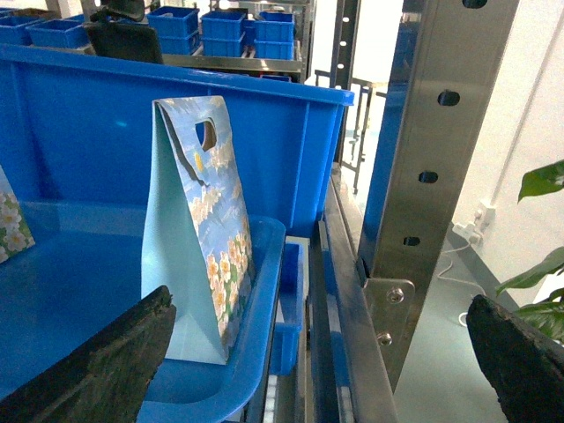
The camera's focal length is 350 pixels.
- depth at the point at 233,240: 25.1 cm.
- d(the point at 42,100, the point at 269,156): 23.5 cm.
- the point at 77,371 depth: 6.7 cm.
- farther from viewpoint the point at 269,156 vs the point at 63,285: The point at 269,156.
